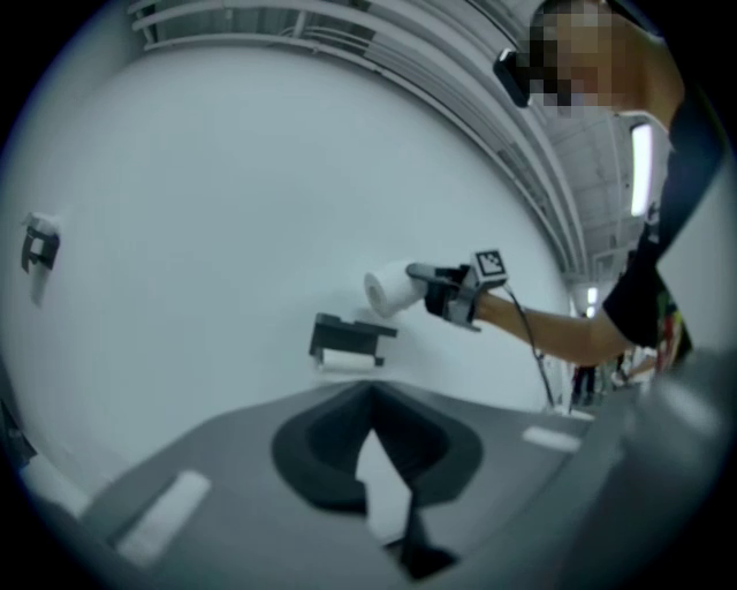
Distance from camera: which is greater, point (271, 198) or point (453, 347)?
point (453, 347)
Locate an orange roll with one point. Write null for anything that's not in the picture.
null
